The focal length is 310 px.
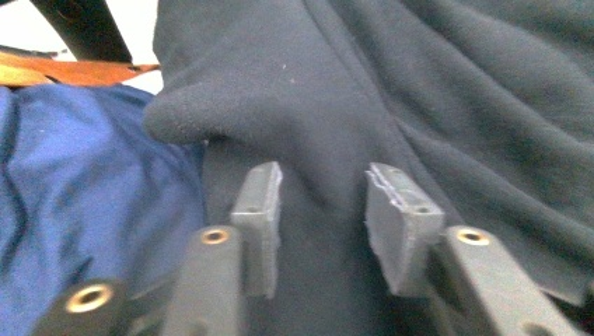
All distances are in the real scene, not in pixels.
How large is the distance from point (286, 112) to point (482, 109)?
0.285 ft

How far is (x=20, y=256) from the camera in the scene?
16.7 centimetres

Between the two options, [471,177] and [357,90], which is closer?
[471,177]

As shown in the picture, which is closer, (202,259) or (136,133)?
(202,259)

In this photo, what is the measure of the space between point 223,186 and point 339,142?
2.12 inches

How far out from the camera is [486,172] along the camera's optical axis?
12.1 cm

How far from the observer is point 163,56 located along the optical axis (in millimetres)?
182

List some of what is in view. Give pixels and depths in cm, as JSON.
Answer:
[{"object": "orange sleeve", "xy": [69, 69], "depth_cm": 30.0}, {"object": "cloth", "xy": [420, 84], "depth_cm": 14.8}]

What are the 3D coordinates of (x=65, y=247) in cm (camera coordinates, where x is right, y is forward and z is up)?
(-13.2, 17.2, -4.6)

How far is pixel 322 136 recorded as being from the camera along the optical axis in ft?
0.407

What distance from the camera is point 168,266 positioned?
0.197 metres

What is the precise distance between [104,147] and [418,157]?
19.6cm

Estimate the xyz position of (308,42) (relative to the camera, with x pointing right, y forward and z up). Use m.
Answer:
(0.006, 0.157, 0.064)

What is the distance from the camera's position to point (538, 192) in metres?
0.120

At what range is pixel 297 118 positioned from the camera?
0.403 ft

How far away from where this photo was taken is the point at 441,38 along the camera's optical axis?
0.155 metres

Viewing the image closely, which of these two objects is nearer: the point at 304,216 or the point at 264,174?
the point at 264,174

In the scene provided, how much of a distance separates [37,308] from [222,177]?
126mm
